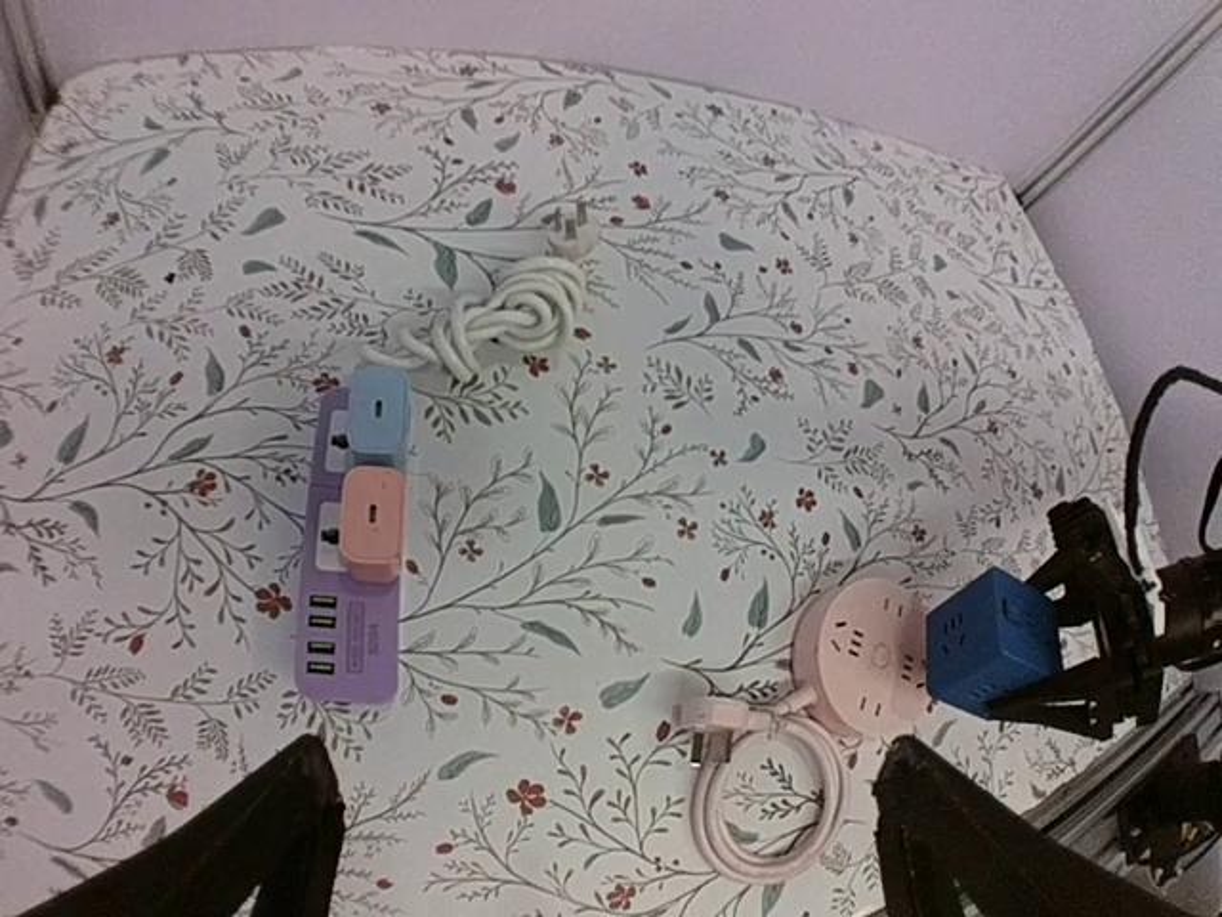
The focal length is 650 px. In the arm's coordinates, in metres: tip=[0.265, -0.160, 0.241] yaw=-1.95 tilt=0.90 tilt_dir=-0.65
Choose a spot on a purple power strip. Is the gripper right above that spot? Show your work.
Purple power strip: at (358, 591)
Spot straight below the gripper: (454, 737)
Offset right in the picture ≈ -0.052 m
Offset up in the picture ≈ 0.065 m
Picture right, in the arm's axes = (cos(yaw), sin(yaw)) = (cos(-1.95), sin(-1.95)) = (-0.370, -0.929)
Picture up, in the arm's axes = (-sin(yaw), cos(yaw)) = (0.929, -0.370)
Move = offset right × picture right + offset up × picture up = -0.052 × (-0.370, -0.929) + 0.065 × (0.929, -0.370) = (0.080, 0.024) m
Goal = tip + move = (0.265, -0.160) + (0.080, 0.024) = (0.345, -0.136) m
Length of the move = √(0.080² + 0.024²) = 0.084 m
Lined up (within 0.02 m)? 0.084 ≥ 0.02, so no
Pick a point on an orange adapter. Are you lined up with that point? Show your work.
Orange adapter: at (371, 522)
Spot straight below the gripper: (454, 737)
Offset right in the picture ≈ -0.048 m
Offset up in the picture ≈ 0.088 m
Picture right, in the arm's axes = (cos(yaw), sin(yaw)) = (cos(-1.95), sin(-1.95)) = (-0.370, -0.929)
Picture up, in the arm's axes = (-sin(yaw), cos(yaw)) = (0.929, -0.370)
Move = offset right × picture right + offset up × picture up = -0.048 × (-0.370, -0.929) + 0.088 × (0.929, -0.370) = (0.100, 0.012) m
Goal = tip + move = (0.265, -0.160) + (0.100, 0.012) = (0.365, -0.148) m
Length of the move = √(0.100² + 0.012²) = 0.101 m
Lined up (within 0.02 m)? 0.101 ≥ 0.02, so no
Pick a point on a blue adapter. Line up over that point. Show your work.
Blue adapter: at (379, 409)
Spot straight below the gripper: (454, 737)
Offset right in the picture ≈ -0.051 m
Offset up in the picture ≈ 0.140 m
Picture right, in the arm's axes = (cos(yaw), sin(yaw)) = (cos(-1.95), sin(-1.95)) = (-0.370, -0.929)
Picture up, in the arm's axes = (-sin(yaw), cos(yaw)) = (0.929, -0.370)
Move = offset right × picture right + offset up × picture up = -0.051 × (-0.370, -0.929) + 0.140 × (0.929, -0.370) = (0.149, -0.004) m
Goal = tip + move = (0.265, -0.160) + (0.149, -0.004) = (0.414, -0.164) m
Length of the move = √(0.149² + (-0.004)²) = 0.149 m
Lined up before the move (within 0.02 m)? 0.149 ≥ 0.02, so no
